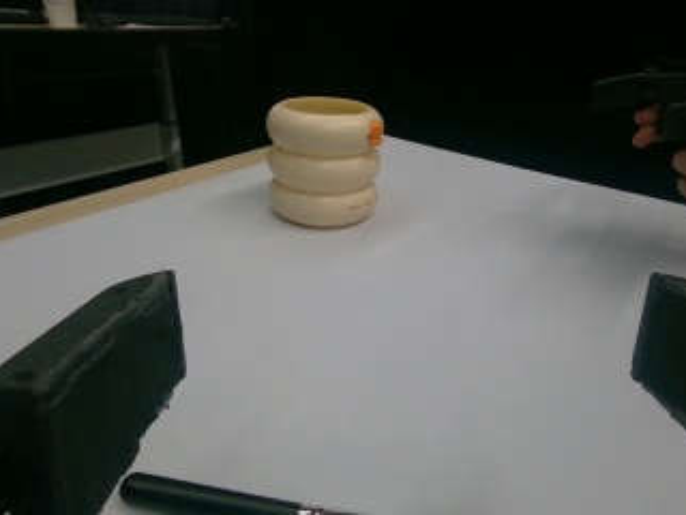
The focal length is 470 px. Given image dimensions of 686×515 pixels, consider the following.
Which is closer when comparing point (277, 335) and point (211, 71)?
point (277, 335)

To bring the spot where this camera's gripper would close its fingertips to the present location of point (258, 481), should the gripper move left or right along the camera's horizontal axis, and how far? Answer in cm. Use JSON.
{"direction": "left", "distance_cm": 5.2}

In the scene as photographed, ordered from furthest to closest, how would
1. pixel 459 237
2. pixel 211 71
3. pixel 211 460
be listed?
1. pixel 211 71
2. pixel 459 237
3. pixel 211 460

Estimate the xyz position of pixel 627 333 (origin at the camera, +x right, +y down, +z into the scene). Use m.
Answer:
(0.192, 0.052, 0.304)

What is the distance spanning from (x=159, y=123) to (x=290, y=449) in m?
1.940

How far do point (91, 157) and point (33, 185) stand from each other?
228 mm

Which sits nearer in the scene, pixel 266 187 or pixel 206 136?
pixel 266 187

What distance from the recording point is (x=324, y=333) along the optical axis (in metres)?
0.290

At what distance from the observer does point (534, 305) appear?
0.328 m

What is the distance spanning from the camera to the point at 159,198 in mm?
465

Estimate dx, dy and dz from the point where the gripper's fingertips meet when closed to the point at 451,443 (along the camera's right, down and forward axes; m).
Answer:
(0.037, 0.083, 0.110)

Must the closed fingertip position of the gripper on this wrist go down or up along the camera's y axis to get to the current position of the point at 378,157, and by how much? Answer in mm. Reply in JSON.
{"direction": "up", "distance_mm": 96}

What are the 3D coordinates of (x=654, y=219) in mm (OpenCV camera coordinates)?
(337, -40, 483)

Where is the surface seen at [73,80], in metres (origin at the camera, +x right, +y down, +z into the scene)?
(-0.944, -0.622, 1.663)

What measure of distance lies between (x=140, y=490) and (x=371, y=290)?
192mm

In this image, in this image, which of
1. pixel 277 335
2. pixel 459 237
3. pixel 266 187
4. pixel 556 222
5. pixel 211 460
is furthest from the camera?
pixel 266 187

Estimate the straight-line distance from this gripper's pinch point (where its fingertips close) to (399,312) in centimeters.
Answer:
20.5

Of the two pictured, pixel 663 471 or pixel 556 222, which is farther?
pixel 556 222

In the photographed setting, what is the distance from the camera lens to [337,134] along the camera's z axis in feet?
1.225

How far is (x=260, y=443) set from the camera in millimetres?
218

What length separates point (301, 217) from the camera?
0.411m

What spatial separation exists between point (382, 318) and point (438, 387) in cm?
6.7

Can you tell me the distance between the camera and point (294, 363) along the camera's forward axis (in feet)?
0.873

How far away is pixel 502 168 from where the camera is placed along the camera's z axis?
60.5 cm

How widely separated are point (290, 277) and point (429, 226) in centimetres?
15.8

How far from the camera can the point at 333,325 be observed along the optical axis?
299mm
